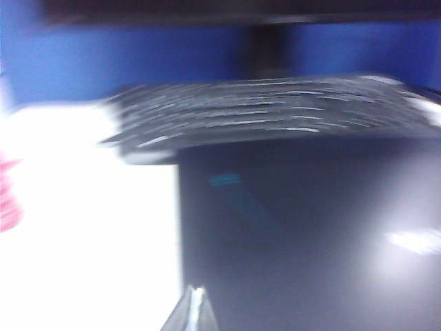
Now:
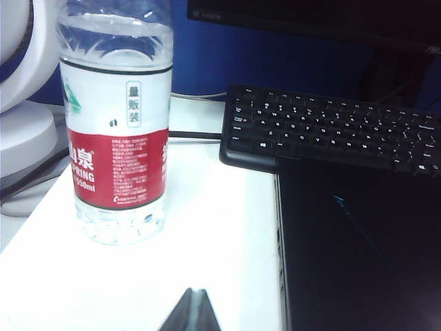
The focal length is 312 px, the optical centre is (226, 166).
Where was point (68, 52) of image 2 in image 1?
out of view
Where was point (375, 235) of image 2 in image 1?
[262, 202]
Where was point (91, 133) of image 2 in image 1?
out of view
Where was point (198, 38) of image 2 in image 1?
[79, 41]
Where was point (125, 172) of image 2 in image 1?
out of view
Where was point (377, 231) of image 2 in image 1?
[264, 198]
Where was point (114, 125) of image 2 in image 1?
out of view
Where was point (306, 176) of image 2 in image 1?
[200, 160]
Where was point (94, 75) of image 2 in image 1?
out of view
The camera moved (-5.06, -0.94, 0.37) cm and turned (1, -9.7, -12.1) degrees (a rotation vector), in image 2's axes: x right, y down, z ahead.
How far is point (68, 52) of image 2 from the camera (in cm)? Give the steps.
In image 1: out of view, so can't triangulate
Estimated depth ≈ 16.1 cm
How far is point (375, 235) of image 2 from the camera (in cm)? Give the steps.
In image 1: (262, 202)
Lens distortion: small
Corrected for the turn = (262, 202) rotated by (-1, 9.7, 12.1) degrees = (307, 221)
Shift in x = 307 − 375 = -68 px
Pixels from centre = 307 − 226 = 81 px
Depth = (focal length × move right − pixels from centre × move ahead) ÷ shift = (312 × (-5.06) − 81 × 0.37) ÷ (-68) = (-1578.72 − 29.97) ÷ (-68) = -1608.69 ÷ (-68) = 23.7 cm
